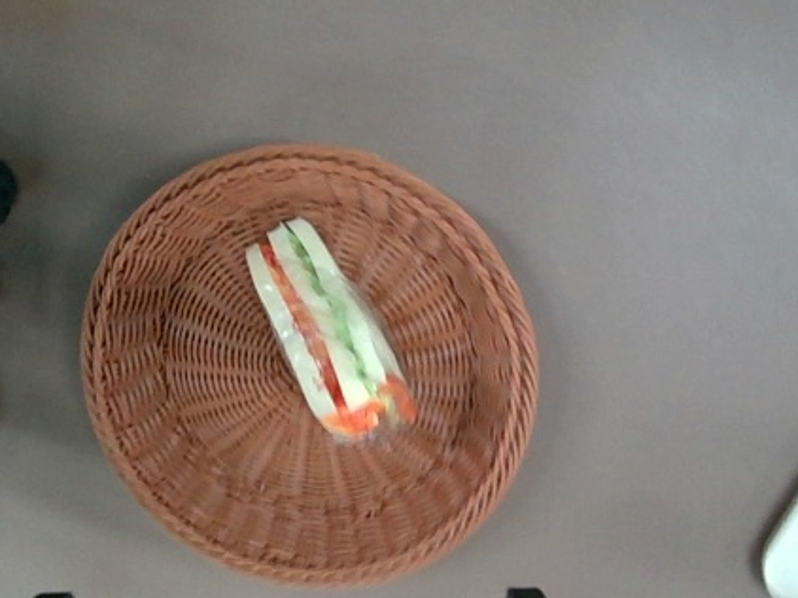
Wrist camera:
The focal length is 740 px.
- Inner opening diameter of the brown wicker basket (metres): 0.275
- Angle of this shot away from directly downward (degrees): 13
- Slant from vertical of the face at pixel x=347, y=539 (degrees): 39
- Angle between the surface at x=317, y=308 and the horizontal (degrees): 54
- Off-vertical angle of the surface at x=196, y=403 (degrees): 86
